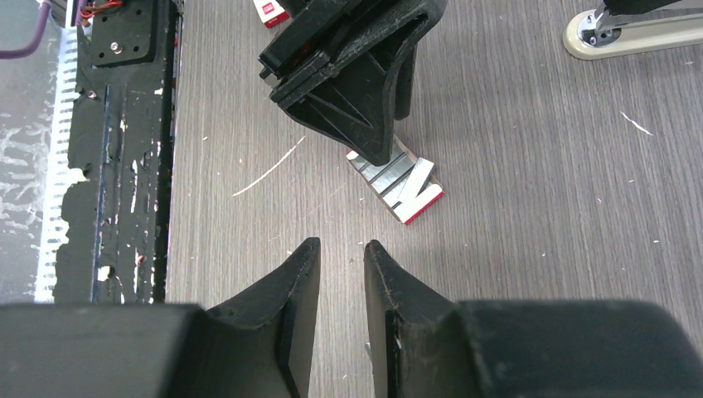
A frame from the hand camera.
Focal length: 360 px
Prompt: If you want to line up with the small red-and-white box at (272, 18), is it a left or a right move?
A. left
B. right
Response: A. left

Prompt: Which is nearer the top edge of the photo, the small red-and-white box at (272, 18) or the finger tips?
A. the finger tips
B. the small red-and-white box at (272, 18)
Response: B. the small red-and-white box at (272, 18)

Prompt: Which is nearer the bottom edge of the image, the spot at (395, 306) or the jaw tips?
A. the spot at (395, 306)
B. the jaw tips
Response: A. the spot at (395, 306)

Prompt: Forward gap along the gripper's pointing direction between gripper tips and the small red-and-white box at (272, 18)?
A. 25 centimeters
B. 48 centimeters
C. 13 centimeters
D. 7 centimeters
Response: A. 25 centimeters

